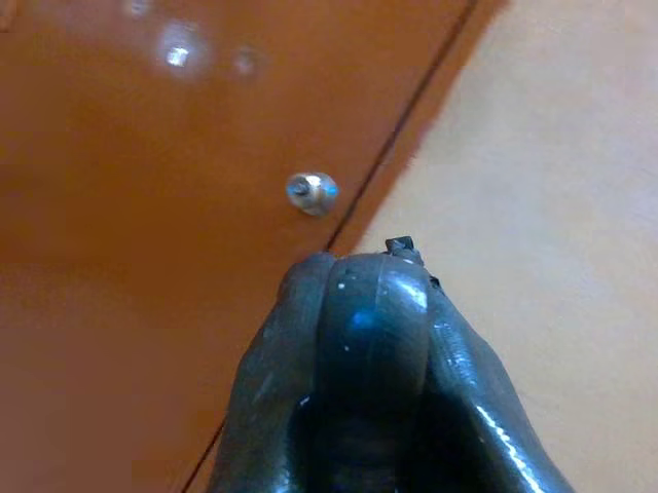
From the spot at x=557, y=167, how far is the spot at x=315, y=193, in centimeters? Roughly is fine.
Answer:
27 centimeters
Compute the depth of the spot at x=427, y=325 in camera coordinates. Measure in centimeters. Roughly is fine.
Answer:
6 centimeters
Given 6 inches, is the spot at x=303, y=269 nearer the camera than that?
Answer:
yes
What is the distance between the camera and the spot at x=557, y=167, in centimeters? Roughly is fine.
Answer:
45 centimeters
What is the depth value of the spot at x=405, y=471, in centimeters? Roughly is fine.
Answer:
6 centimeters
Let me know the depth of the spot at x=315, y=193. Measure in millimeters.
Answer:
498 millimeters
